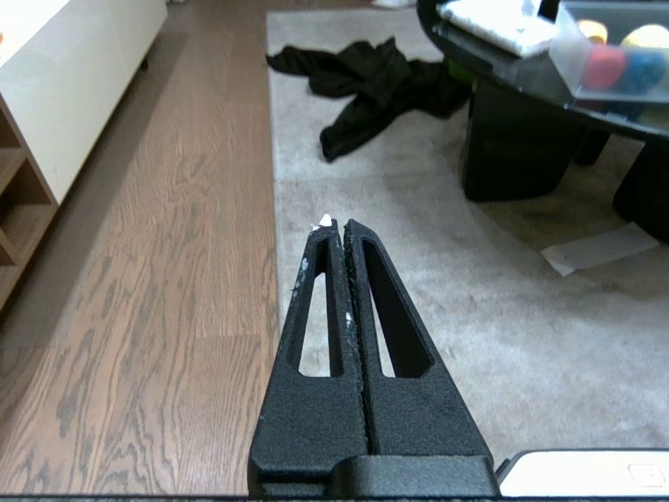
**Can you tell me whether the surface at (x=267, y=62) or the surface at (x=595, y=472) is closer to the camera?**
the surface at (x=595, y=472)

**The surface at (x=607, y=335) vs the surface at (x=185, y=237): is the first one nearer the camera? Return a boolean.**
true

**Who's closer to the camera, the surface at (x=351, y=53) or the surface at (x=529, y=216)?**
the surface at (x=529, y=216)

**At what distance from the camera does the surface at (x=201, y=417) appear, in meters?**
0.737 metres

